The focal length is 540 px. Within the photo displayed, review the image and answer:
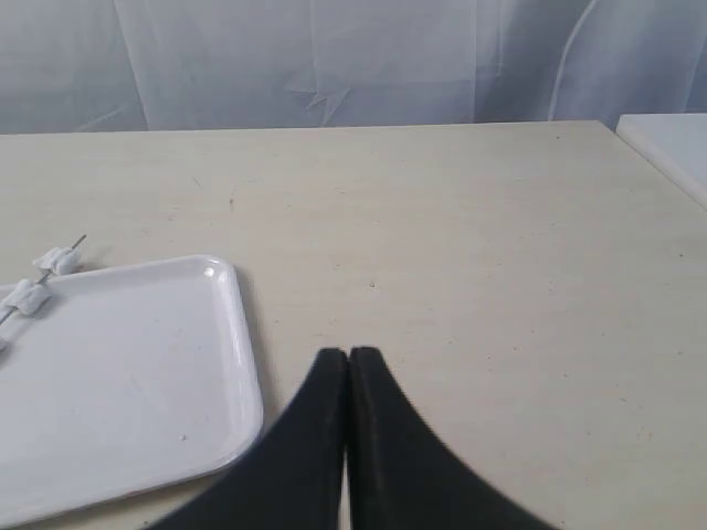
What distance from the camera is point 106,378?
1.107ft

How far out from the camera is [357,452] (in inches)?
3.51

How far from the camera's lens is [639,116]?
64.5 cm

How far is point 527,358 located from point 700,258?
19.7cm

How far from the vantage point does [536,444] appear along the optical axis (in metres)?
0.30

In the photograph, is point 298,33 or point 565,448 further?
point 298,33

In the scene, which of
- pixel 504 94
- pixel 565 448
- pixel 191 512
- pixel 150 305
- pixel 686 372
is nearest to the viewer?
pixel 191 512

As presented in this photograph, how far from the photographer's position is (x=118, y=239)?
467 mm

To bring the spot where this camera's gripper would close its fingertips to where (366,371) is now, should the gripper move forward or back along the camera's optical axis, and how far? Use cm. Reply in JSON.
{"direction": "back", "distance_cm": 1.7}

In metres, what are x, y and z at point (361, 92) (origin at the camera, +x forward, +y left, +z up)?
(0.763, -0.014, 0.211)

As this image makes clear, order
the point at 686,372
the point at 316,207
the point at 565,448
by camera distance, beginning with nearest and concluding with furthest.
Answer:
1. the point at 565,448
2. the point at 686,372
3. the point at 316,207

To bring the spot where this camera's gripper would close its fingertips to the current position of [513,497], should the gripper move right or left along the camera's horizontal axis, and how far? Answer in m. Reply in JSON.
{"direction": "right", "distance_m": 0.081}

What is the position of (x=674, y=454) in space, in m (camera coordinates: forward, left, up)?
(0.293, -0.172, -0.113)

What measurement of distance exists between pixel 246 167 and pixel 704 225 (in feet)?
1.43

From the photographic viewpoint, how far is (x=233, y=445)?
29.3 centimetres

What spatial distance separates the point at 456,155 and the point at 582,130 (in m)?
0.17

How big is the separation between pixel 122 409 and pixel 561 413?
0.25 metres

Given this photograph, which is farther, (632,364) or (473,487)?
(632,364)

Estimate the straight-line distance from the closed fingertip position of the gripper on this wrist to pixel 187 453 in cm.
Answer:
21.2

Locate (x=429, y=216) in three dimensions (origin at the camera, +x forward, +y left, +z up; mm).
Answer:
(494, -70, 23)

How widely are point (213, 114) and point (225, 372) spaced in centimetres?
52.9

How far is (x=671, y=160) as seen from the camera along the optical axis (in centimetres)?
55.5

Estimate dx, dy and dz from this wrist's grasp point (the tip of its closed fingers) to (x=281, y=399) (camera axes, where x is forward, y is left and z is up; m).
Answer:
(0.204, 0.041, -0.061)

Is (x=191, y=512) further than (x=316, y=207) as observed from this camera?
No

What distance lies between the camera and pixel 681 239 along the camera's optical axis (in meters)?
0.46

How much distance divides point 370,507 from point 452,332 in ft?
1.02

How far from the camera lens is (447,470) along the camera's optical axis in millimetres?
72
